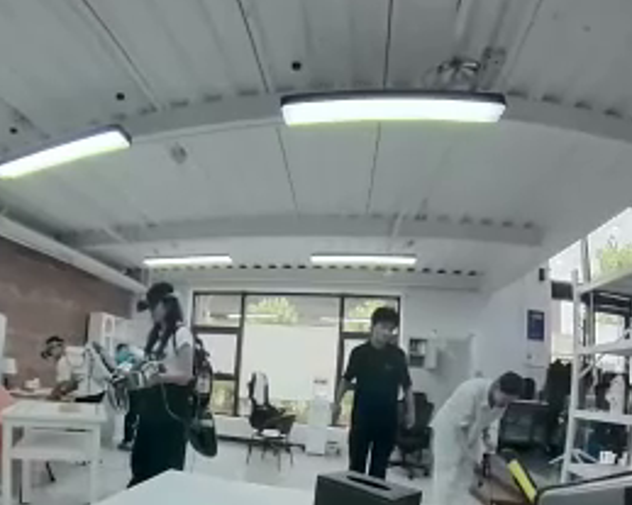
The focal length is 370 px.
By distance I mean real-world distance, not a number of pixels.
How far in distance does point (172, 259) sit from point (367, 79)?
126.12 inches

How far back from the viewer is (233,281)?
210.70 inches

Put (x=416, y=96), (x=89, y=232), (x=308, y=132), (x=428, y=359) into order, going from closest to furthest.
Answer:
(x=416, y=96) → (x=308, y=132) → (x=89, y=232) → (x=428, y=359)

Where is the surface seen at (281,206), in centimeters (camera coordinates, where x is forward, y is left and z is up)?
(407.4, 35.3, 49.9)

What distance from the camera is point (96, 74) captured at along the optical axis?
2.121 metres

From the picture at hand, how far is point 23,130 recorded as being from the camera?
8.020 ft

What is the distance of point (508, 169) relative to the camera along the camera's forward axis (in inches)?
125.57

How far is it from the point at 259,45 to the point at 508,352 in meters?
5.289

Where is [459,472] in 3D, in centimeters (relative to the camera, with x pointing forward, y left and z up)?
(242.8, -116.3, -153.4)

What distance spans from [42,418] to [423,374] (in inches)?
186.33

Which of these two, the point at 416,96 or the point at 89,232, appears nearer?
the point at 416,96

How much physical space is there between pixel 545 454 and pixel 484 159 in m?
4.328

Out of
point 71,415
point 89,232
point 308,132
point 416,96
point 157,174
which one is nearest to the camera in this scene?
point 71,415

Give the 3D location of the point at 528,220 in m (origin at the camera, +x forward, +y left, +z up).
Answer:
(4.019, -2.256, 0.432)

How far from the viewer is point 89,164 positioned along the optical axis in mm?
3071

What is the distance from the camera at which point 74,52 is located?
1.924m

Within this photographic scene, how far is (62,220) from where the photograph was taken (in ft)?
13.490

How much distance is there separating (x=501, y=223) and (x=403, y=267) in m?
1.576

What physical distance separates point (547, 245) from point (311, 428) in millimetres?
3756

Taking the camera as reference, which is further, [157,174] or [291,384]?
[291,384]

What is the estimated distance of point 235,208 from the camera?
4128 mm

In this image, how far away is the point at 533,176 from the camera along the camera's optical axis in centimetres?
322.9

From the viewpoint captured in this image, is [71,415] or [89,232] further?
[89,232]
